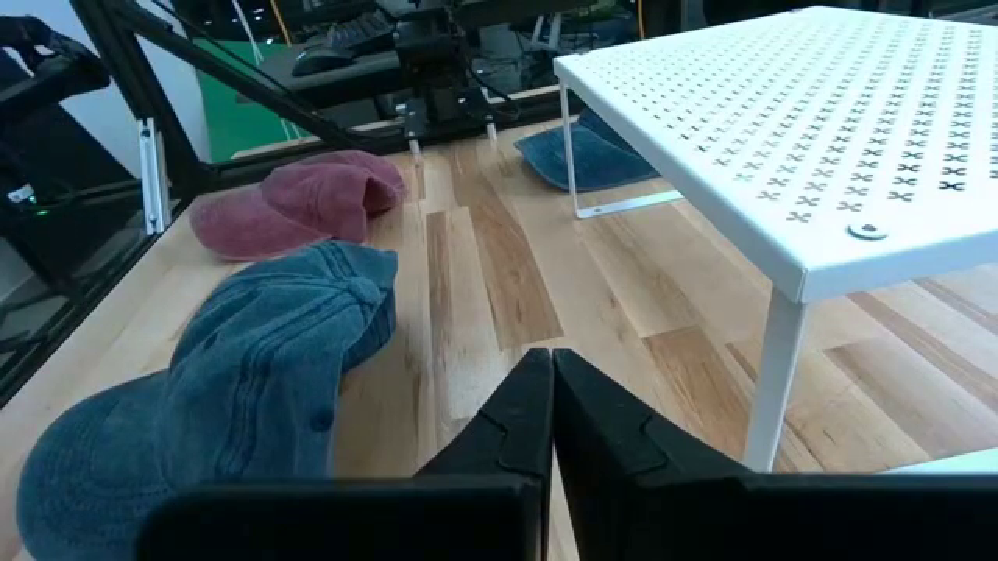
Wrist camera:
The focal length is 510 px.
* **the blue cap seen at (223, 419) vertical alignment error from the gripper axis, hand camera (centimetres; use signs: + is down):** 6.2
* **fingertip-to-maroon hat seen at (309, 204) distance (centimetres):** 43.7
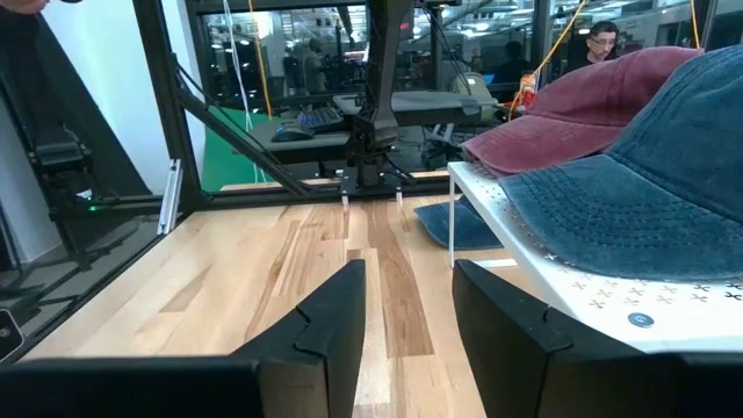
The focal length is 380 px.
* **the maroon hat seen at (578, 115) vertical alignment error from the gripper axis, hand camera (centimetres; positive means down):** -1.7
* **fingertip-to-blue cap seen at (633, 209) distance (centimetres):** 16.3
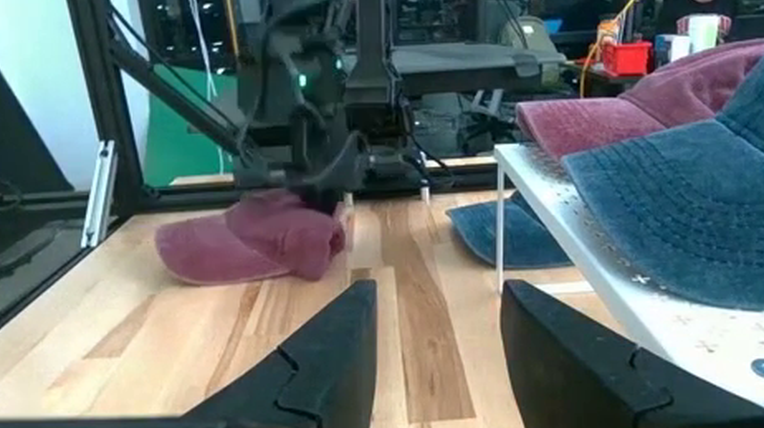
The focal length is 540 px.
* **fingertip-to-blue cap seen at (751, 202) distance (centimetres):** 16.4
